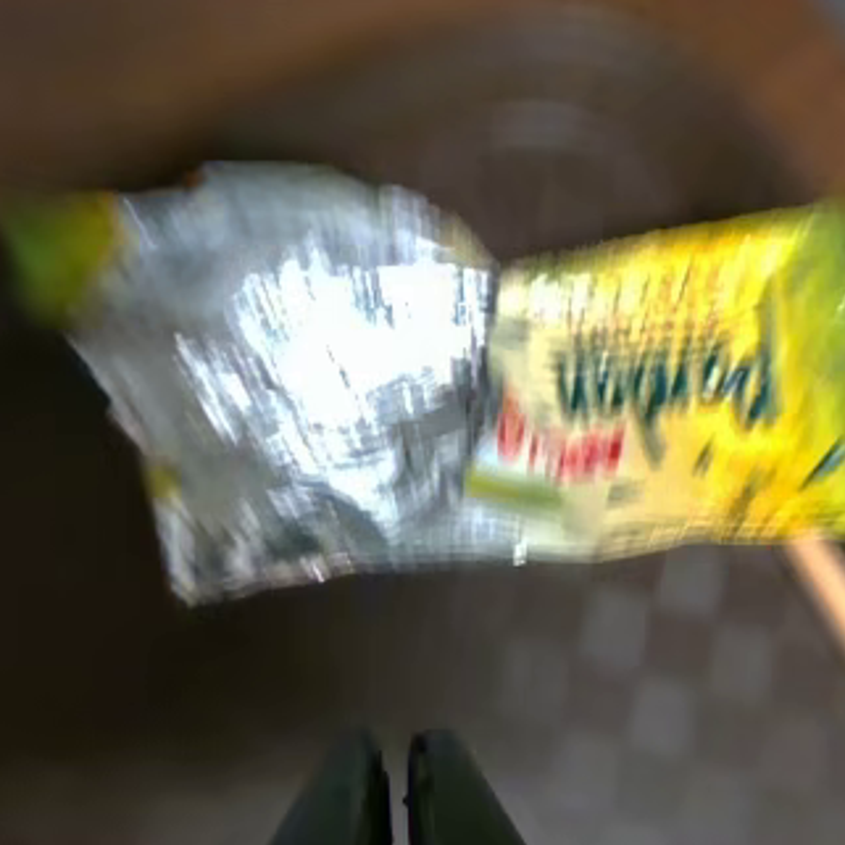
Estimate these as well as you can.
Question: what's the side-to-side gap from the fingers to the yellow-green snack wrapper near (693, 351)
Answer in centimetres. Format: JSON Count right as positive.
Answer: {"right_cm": 5.4}

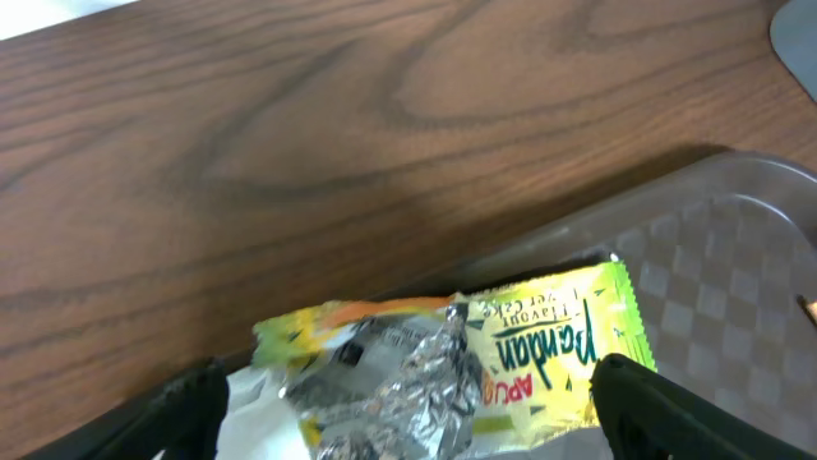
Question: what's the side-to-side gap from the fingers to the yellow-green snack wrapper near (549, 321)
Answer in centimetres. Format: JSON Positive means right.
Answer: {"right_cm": 5.3}

